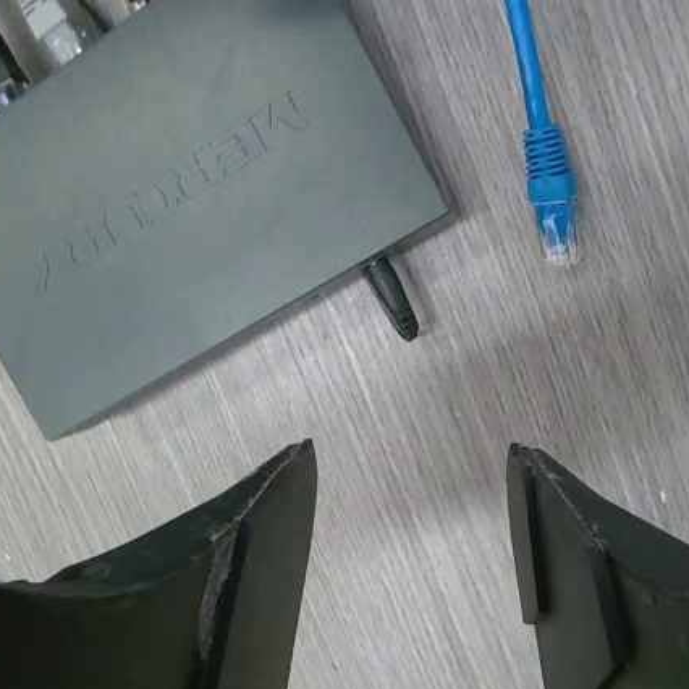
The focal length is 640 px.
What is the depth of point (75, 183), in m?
0.20
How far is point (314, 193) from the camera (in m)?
0.19
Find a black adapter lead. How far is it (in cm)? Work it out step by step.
Location: (380, 274)
Edges: (374, 261), (413, 339)
Size in the image = √((413 - 374)² + (339 - 261)²) = 87 px
Actual size ≈ 2.9 cm
Distance from the camera = focal length · actual size / size in the image = 640 · 2.9 / 87 = 21.3 cm
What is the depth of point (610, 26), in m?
0.20
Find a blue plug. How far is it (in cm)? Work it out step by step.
Location: (549, 173)
Edges: (534, 35), (561, 266)
Size in the image = √((561 - 534)² + (266 - 35)²) = 233 px
Actual size ≈ 6.9 cm
Distance from the camera = focal length · actual size / size in the image = 640 · 6.9 / 233 = 19.0 cm
